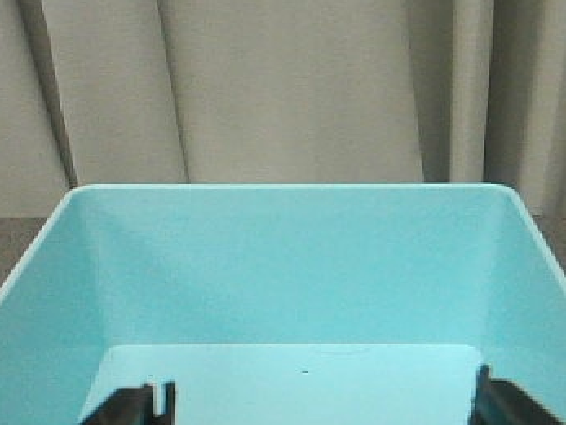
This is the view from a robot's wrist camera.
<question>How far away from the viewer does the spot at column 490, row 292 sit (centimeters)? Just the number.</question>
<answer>44.1</answer>
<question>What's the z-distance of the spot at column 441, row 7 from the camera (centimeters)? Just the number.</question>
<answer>58.8</answer>
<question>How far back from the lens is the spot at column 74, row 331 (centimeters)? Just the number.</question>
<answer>41.9</answer>
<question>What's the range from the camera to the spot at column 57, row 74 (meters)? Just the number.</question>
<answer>0.589</answer>
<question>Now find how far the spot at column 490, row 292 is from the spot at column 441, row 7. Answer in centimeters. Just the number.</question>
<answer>24.4</answer>
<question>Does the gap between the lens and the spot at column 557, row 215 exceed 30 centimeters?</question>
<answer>Yes</answer>
